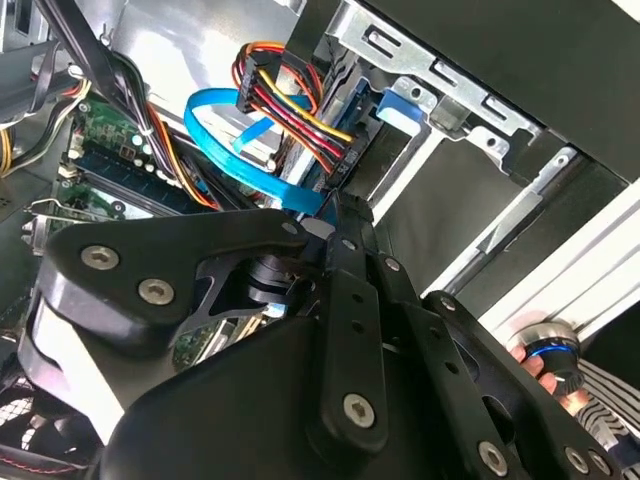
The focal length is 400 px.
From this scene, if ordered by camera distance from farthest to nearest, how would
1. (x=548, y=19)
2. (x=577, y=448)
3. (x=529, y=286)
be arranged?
(x=529, y=286) > (x=548, y=19) > (x=577, y=448)

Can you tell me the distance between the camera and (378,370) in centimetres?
7.6

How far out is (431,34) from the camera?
11.8 cm

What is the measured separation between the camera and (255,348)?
0.077 meters

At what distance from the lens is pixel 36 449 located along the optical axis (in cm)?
29.8

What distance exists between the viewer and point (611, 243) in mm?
361

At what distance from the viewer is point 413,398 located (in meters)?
0.084

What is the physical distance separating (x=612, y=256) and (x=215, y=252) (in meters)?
0.409

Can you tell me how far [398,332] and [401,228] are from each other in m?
0.195

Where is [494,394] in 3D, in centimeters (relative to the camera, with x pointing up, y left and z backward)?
(-4.1, -4.6, -10.3)

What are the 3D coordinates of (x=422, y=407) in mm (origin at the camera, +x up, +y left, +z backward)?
(-36, -22, -82)

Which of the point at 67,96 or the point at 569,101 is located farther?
the point at 67,96

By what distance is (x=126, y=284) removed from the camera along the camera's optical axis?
0.072 m

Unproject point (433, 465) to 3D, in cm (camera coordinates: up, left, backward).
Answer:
(-4.1, -2.1, -7.1)

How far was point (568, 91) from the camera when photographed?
0.411 ft

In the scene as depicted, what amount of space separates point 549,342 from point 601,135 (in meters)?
0.341

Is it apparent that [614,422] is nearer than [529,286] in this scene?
No

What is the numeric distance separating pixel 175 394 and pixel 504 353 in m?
0.087

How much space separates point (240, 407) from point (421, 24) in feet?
0.372

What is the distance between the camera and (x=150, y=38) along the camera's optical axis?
0.918 feet

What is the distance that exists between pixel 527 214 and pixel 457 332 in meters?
0.071

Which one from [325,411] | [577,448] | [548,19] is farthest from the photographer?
[548,19]

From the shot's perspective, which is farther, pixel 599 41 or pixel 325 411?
pixel 599 41
